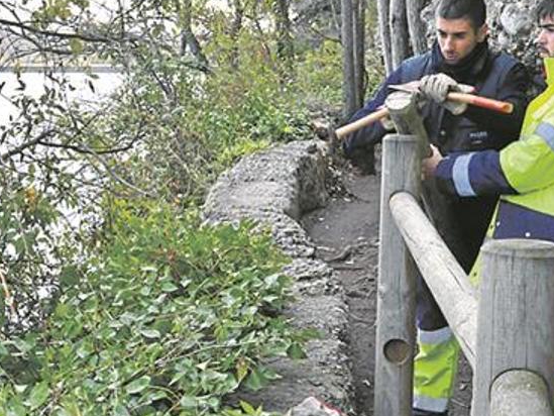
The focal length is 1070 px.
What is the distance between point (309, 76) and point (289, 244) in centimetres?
1315

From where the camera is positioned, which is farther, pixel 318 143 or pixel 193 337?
pixel 318 143

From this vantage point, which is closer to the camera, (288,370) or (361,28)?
(288,370)

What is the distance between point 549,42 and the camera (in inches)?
162

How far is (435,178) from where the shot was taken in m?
4.11

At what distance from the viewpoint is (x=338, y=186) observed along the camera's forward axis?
1139cm

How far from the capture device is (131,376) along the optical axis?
3.22m

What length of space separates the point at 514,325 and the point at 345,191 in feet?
30.9

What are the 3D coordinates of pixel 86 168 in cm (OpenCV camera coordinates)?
(-85, -18, 477)

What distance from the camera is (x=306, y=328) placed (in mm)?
4146

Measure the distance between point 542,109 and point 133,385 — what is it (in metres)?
1.91

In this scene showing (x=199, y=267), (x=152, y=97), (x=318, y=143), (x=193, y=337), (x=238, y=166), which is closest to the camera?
(x=193, y=337)

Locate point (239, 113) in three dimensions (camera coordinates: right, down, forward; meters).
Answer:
(-0.43, -1.07, 12.13)

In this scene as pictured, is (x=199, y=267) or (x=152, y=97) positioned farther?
(x=152, y=97)

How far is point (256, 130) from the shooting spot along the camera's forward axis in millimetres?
11647

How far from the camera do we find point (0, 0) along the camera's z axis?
4.32m

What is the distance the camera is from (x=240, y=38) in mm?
16899

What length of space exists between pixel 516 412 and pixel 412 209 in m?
1.81

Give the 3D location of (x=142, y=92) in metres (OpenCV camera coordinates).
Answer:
(-0.65, -0.56, 5.20)

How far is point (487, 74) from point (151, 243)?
5.09ft

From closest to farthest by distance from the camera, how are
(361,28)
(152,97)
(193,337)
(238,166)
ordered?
1. (193,337)
2. (152,97)
3. (238,166)
4. (361,28)

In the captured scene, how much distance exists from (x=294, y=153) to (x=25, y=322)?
5.88m

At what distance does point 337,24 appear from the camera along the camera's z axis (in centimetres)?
2341
